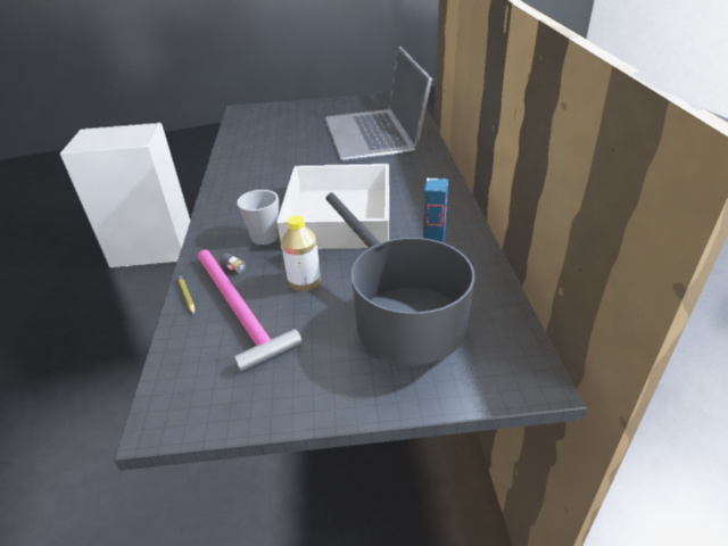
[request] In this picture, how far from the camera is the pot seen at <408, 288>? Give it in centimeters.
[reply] 98.6
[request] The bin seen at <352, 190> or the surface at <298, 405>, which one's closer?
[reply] surface at <298, 405>
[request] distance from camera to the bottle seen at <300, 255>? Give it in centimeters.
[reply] 94.9
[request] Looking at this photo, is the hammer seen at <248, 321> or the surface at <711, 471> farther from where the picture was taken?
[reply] surface at <711, 471>
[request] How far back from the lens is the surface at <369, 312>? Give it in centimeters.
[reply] 80.7
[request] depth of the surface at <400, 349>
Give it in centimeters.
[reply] 82.2
